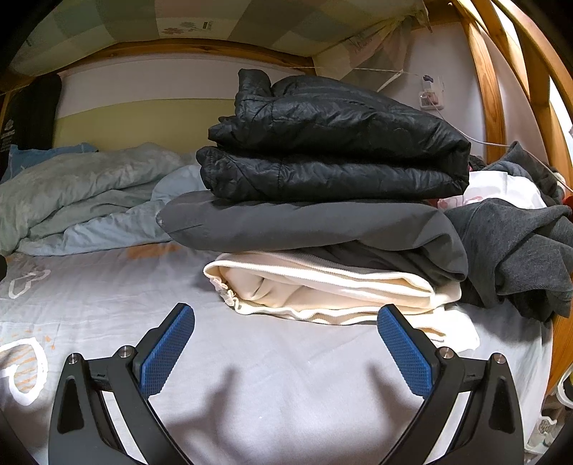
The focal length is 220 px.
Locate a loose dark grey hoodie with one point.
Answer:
[516,247]

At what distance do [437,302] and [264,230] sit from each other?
0.200 meters

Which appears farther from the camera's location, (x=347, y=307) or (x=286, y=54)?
(x=286, y=54)

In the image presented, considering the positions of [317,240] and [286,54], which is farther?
[286,54]

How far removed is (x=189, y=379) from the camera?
0.442ft

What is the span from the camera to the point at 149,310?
211 mm

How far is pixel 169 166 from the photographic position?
2.222 ft

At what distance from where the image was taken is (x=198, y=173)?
0.622 metres

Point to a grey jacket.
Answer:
(312, 225)

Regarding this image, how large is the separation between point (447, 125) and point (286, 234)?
0.214 metres

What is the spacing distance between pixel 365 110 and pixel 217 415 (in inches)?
10.95

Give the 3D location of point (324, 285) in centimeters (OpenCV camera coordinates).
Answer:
(3.5, 3.9, 19.3)

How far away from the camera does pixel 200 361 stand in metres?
0.155

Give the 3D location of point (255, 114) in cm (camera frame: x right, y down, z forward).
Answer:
(-2.7, -11.8, 17.9)

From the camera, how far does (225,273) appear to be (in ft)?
0.710

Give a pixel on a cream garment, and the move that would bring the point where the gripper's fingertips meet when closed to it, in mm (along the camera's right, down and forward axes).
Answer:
(322, 286), offset (33, 4, 64)

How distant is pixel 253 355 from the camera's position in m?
0.168

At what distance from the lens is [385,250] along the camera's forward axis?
187 mm

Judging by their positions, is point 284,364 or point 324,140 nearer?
point 284,364

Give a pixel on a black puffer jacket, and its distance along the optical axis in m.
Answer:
[333,143], 0.189 m

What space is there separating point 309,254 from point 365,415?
0.147 metres
